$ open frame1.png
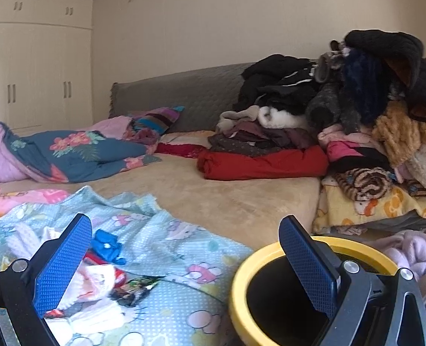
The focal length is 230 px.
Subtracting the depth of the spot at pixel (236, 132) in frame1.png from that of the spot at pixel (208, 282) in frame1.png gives -63.3 cm.
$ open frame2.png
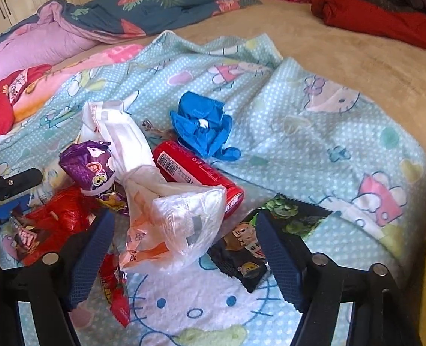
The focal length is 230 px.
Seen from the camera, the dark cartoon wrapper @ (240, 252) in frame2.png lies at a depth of 13.9 cm.
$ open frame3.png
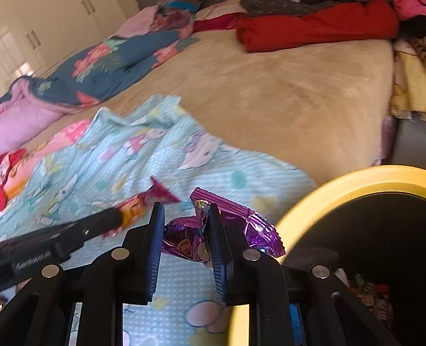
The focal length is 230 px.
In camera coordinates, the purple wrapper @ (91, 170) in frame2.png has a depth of 15.4 cm.
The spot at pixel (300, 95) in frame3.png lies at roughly 37.8 cm from the camera.
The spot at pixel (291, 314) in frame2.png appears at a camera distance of 12.0 cm.
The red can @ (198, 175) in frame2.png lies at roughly 17.7 cm from the camera.
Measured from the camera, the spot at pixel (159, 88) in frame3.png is 66.0 cm away.
